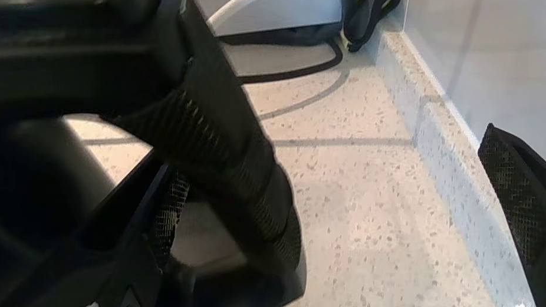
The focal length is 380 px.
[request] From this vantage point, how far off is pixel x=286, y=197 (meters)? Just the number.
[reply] 0.113
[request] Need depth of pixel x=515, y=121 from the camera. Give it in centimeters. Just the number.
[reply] 17.4
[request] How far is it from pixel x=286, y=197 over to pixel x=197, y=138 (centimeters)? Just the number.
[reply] 4.1
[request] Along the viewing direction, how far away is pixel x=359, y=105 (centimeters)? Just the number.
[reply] 32.3
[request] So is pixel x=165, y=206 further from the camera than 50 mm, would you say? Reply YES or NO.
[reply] YES.
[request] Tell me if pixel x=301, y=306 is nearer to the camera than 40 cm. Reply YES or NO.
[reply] YES.
